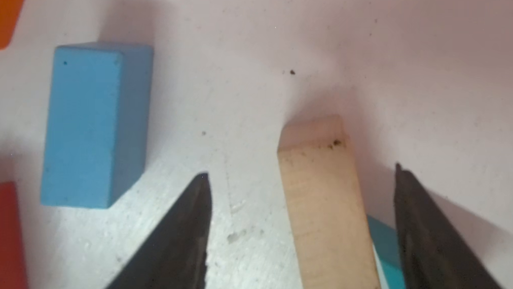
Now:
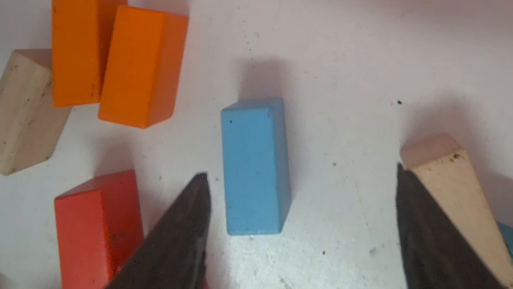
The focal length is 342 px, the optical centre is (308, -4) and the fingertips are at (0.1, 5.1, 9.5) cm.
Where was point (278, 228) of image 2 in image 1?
[109, 200]
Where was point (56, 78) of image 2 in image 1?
out of view
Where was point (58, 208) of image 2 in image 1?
out of view
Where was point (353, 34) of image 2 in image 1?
out of view
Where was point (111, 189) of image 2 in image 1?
out of view
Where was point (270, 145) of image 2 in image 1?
[113, 99]
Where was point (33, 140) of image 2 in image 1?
out of view
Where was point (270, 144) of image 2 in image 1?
[113, 98]
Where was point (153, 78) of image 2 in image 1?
out of view
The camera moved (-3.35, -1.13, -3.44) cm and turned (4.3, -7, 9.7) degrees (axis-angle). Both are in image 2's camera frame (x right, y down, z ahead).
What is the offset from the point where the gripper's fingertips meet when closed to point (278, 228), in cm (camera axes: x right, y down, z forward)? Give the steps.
Same point in image 1: (109, 200)
Lens distortion: small
Corrected for the turn = (109, 200) rotated by (-4.3, 7, -9.7) degrees = (191, 251)
Shift in x = 191 - 278 = -87 px
Pixels from centre = 191 - 308 = -117 px
Depth = (focal length × move right - pixels from centre × move ahead) / shift = (342 × (-3.35) - (-117) × (-3.44)) / (-87) = (-1145.7 - 402.48) / (-87) = -1548.18 / (-87) = 17.8 cm
Right of the camera ≈ -1.5 cm
Down from the camera ≈ 11.3 cm
From the fingertips = (right, down, depth) - fingertips = (-1.5, 11.3, 17.8) - (0.1, 5.1, 9.5) = (-1.6, 6.2, 8.3) cm
Would the fingertips close on that exact spot? no
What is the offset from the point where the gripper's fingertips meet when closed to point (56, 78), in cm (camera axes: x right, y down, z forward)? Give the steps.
Same point in image 1: out of view, so can't triangulate
Depth by eye ≈ 19.6 cm
Right of the camera ≈ -14.5 cm
Down from the camera ≈ 4.4 cm
From the fingertips = (right, down, depth) - fingertips = (-14.5, 4.4, 19.6) - (0.1, 5.1, 9.5) = (-14.6, -0.7, 10.1) cm
Would the fingertips close on that exact spot? no
